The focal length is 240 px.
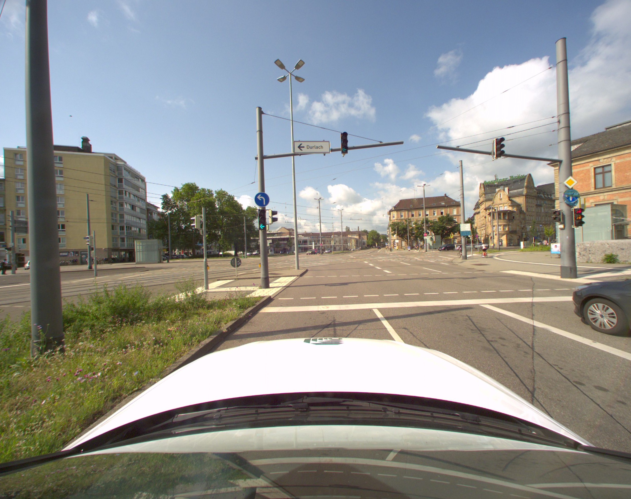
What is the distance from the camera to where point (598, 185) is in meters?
26.6

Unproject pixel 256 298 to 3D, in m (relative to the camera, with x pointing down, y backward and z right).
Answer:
(1.42, -6.77, -1.82)

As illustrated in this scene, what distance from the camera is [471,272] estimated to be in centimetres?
1422

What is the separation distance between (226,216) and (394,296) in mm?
64464

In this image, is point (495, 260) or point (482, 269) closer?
point (482, 269)

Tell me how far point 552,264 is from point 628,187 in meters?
19.8

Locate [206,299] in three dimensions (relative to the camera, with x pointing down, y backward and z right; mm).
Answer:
(1379, -6383, -3071)

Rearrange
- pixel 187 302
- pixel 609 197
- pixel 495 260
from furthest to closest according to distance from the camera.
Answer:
pixel 609 197
pixel 495 260
pixel 187 302

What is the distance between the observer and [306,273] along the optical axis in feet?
50.1

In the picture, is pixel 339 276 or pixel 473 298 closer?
pixel 473 298

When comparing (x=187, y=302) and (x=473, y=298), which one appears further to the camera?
(x=473, y=298)

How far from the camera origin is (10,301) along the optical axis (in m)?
8.91

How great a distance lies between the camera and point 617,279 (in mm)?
4019

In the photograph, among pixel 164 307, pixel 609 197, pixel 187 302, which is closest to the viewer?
pixel 164 307

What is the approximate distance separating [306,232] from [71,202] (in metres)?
48.7

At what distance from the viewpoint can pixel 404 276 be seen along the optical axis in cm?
1271

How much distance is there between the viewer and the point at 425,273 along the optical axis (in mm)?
14294

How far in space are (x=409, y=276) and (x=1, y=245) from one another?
73154 millimetres

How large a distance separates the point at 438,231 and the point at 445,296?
266 ft

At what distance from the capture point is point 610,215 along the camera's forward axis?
64.1 feet

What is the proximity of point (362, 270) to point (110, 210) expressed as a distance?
200 feet

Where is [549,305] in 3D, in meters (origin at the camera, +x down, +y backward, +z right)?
(1.45, -6.10, 5.93)

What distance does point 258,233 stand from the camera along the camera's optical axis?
3143 inches
